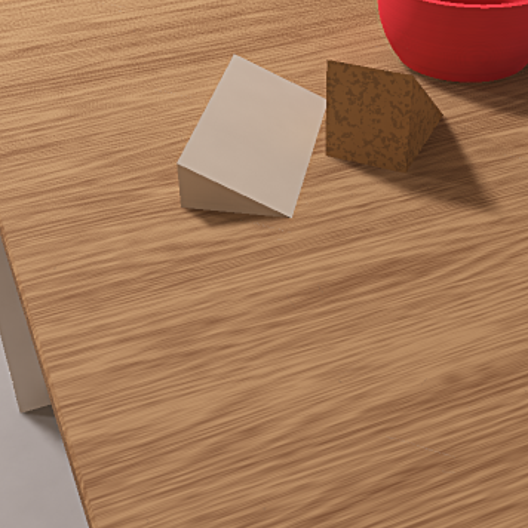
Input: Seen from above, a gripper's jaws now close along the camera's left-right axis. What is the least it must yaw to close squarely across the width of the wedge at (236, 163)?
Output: 13°.
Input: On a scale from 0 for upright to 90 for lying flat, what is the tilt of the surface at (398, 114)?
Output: 0°.
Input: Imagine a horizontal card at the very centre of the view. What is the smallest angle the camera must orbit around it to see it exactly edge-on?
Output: 38°.
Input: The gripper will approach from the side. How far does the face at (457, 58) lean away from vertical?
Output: 18°.
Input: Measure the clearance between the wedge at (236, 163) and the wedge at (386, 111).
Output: 0.9 cm.
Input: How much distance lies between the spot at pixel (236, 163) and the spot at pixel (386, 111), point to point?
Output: 9.2 cm.
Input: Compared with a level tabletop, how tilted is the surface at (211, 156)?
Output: 25°.
